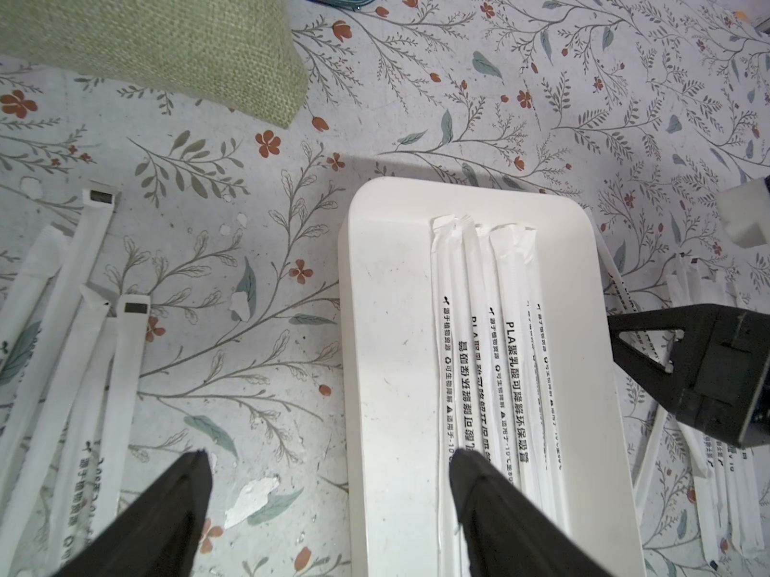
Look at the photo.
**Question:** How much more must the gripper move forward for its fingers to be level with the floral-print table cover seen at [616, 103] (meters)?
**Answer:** roughly 0.308 m

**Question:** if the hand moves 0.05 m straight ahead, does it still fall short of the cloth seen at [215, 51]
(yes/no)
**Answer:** yes

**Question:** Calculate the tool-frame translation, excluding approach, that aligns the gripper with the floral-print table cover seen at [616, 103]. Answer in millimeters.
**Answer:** right by 282 mm; up by 95 mm

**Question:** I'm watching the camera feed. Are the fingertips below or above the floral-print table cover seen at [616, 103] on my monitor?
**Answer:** below

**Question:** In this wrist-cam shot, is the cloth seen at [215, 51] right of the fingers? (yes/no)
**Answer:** no

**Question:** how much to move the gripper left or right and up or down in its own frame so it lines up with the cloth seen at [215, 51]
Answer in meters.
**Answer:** left by 0.048 m; up by 0.108 m

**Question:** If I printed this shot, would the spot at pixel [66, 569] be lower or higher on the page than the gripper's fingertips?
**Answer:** lower

